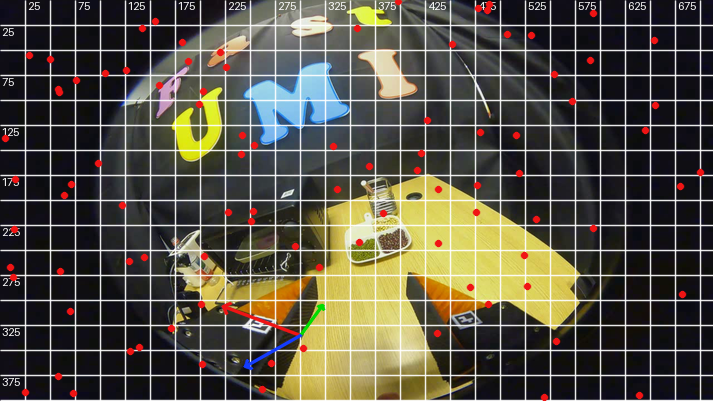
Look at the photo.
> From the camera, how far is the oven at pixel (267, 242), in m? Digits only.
0.425
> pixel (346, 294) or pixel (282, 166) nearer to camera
pixel (346, 294)
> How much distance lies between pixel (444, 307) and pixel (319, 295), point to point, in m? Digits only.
0.331
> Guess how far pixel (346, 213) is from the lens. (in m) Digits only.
0.651
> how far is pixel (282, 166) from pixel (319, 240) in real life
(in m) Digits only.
0.416
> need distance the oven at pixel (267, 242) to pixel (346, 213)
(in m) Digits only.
0.312
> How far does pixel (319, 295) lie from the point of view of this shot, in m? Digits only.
0.342
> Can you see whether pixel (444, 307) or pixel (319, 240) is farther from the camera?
pixel (319, 240)
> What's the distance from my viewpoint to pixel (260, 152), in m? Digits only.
0.595
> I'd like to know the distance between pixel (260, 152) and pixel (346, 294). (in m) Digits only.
0.632
